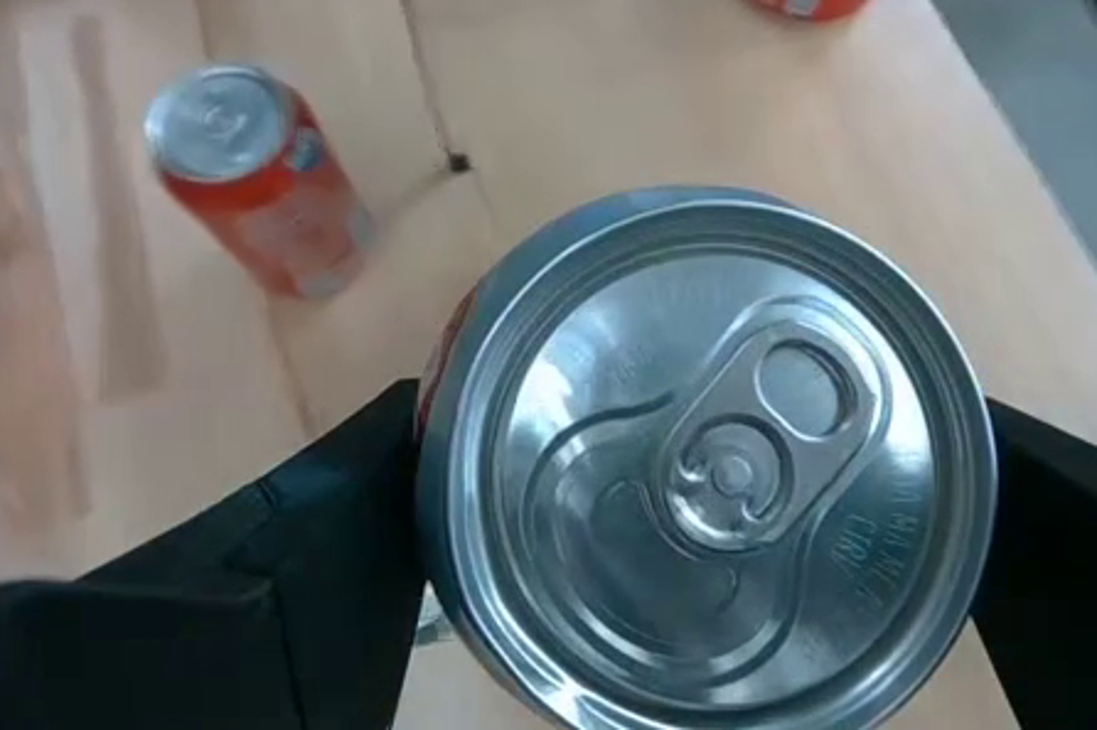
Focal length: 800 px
Moving the red can near (x=244, y=158) over to the silver can near (x=709, y=487) requires a horizontal shift in the frame to the right.
toward the red can near (x=244, y=158), the camera-relative depth direction for the silver can near (x=709, y=487): farther
In this shot, the vertical image direction of the silver can near (x=709, y=487) with respect to the red can near (x=244, y=158) is down.
